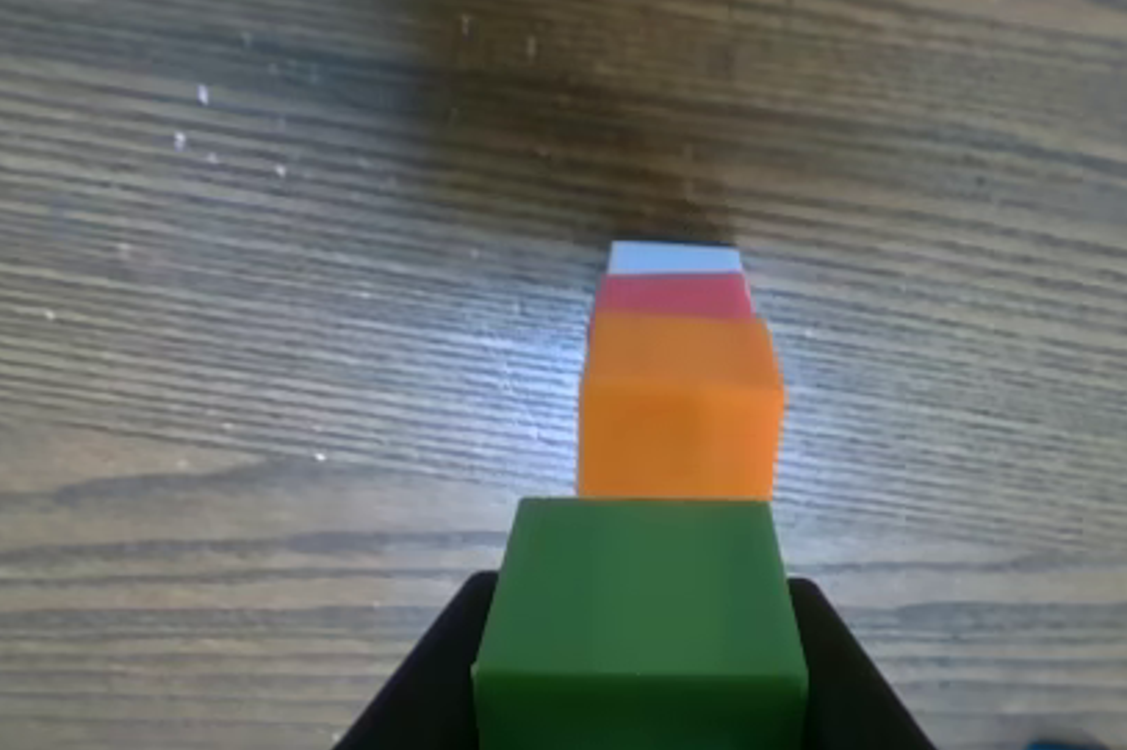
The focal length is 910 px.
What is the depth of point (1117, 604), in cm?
21.5
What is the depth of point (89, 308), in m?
0.193
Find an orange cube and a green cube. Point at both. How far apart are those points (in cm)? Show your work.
Orange cube: at (679, 391), depth ≈ 12.4 cm
Green cube: at (643, 662), depth ≈ 7.9 cm
Offset in the image plane ≈ 2.2 cm
Depth offset = 12.4 - 7.9 = 4.5 cm
Straight-line distance = sqrt(offset in the image plane^2 + depth offset^2) = sqrt(2.2^2 + 4.5^2) = 5.0 cm
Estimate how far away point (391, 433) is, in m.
0.202
